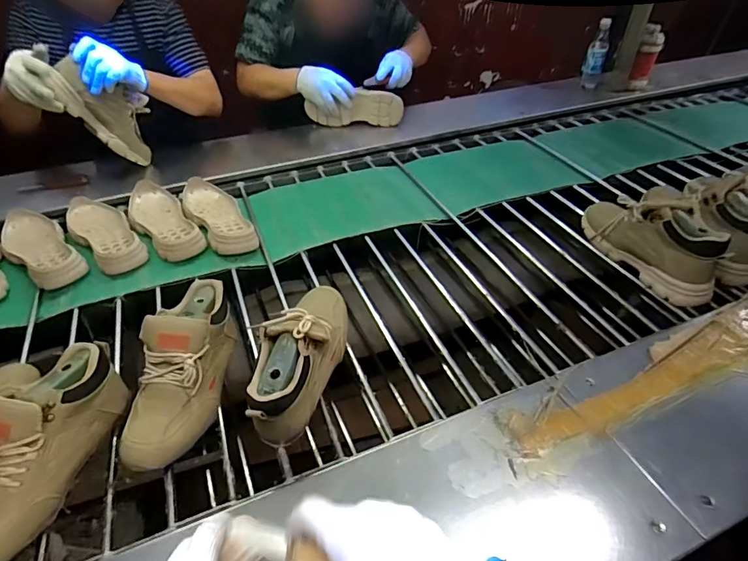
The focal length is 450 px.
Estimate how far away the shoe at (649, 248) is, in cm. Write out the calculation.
Opposite edges: (589, 206), (711, 298)
Physical size parallel to the image plane ≈ 28.2 cm
Size in pixels = √((711 − 589)² + (298 − 206)²) = 153 px
Depth = focal length × physical size / size in pixels = 450 × 28.2 / 153 = 82.9 cm
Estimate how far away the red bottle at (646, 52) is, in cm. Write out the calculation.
Opposite edges: (658, 23), (635, 90)
Physical size parallel to the image plane ≈ 23.1 cm
Size in pixels = √((658 − 635)² + (90 − 23)²) = 71 px
Depth = focal length × physical size / size in pixels = 450 × 23.1 / 71 = 146.4 cm
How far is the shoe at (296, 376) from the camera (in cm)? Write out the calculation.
Opposite edges: (338, 290), (260, 438)
Physical size parallel to the image plane ≈ 23.7 cm
Size in pixels = √((338 − 260)² + (438 − 290)²) = 167 px
Depth = focal length × physical size / size in pixels = 450 × 23.7 / 167 = 63.9 cm
